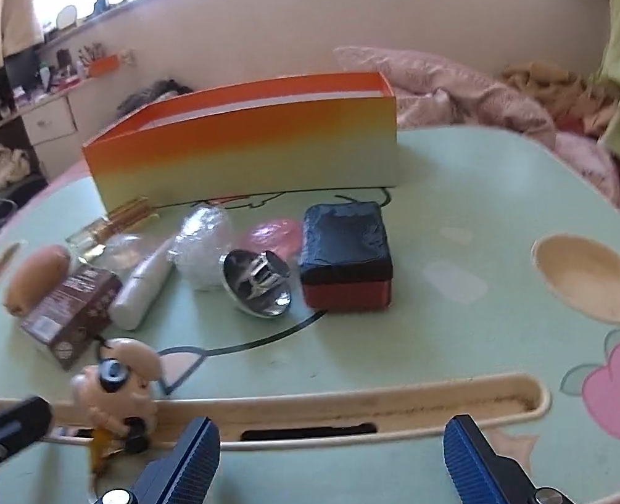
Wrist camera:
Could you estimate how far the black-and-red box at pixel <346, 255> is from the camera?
16.0 centimeters

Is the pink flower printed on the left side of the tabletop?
No, it's on the right side.

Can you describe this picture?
A pale green table with a printed design holds a cluster of small items, including a cartoon figurine and little boxes, in front of a long orange and yellow box, with gripper fingers at the bottom edge and a bed behind.

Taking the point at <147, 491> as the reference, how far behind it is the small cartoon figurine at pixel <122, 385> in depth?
4.7 centimeters

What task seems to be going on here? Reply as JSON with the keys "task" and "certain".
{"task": "possibly picking up or sorting small items on a table with a gripper", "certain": false}

